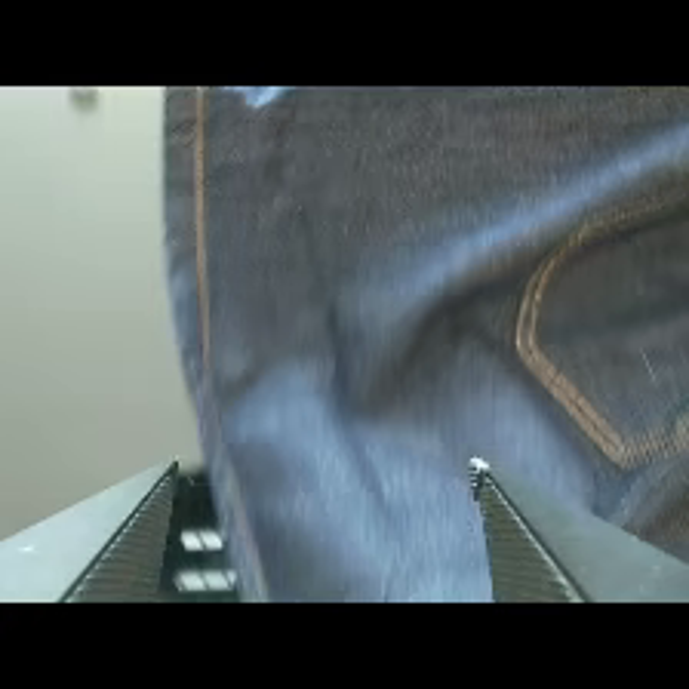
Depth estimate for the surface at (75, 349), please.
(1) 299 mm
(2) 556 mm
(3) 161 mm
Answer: 1
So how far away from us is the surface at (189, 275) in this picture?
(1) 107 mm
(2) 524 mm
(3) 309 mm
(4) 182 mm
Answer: 3
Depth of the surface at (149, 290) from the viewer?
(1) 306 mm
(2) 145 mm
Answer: 1
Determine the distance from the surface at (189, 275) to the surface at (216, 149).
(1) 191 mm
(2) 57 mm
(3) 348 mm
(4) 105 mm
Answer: 2
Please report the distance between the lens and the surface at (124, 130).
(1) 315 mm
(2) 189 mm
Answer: 1
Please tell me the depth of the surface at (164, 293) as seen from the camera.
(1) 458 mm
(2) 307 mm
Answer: 2
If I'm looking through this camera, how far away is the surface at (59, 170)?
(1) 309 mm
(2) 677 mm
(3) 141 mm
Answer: 1
